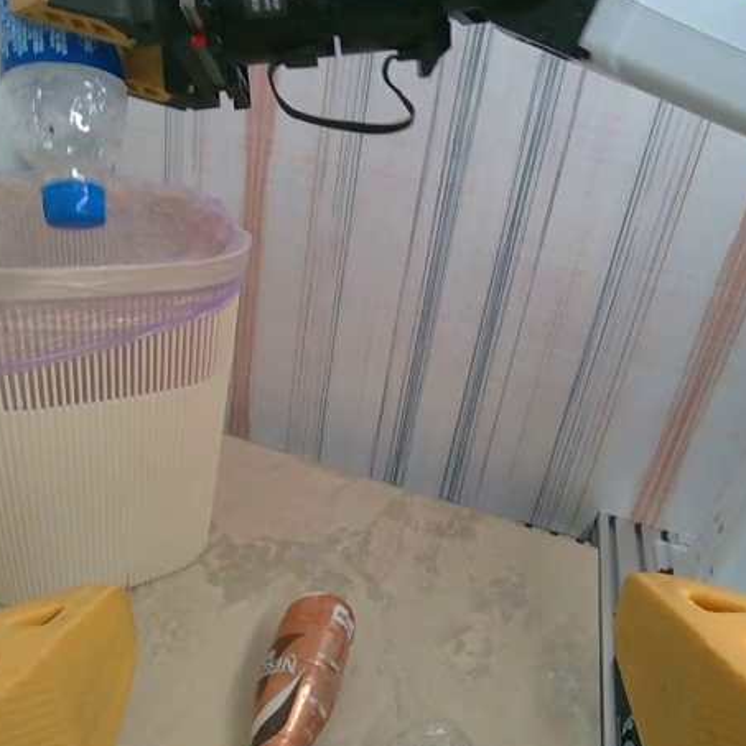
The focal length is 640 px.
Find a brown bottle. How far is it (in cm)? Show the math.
Pixel: (300, 672)
Opposite edges: (262, 675), (337, 696)
Span in pixels = √((337 − 262)² + (696 − 675)²) = 78 px
Physical span ≈ 5.4 cm
Distance = focal length × physical span / span in pixels = 640 × 5.4 / 78 = 44.3 cm
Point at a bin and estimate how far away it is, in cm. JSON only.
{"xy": [74, 458], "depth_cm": 46.2}
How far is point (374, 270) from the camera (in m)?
0.741
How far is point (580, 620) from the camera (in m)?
0.603
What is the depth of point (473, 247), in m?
0.697
